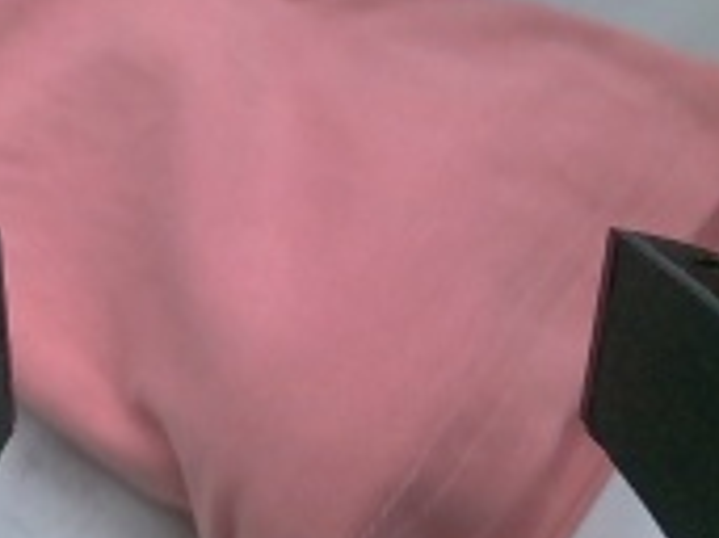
Let me know the depth of the spot at pixel (317, 447).
approx. 145 mm
Does the spot at pixel (603, 199) fall at a range of less than 400 mm from the camera? (yes/no)
yes
The spot at pixel (237, 191) vs the spot at pixel (666, 409): how much deeper into the scene is the first?
approx. 88 mm
Kindly provide the distance between the spot at pixel (317, 447) and the spot at pixel (666, 409).
approx. 61 mm
How far does the spot at pixel (683, 414) lie from the point of view of this shot?
approx. 97 mm
Please tell me the depth of the spot at pixel (658, 292) as seen from the camera.
approx. 102 mm
Let me know the depth of the spot at pixel (107, 460).
approx. 171 mm
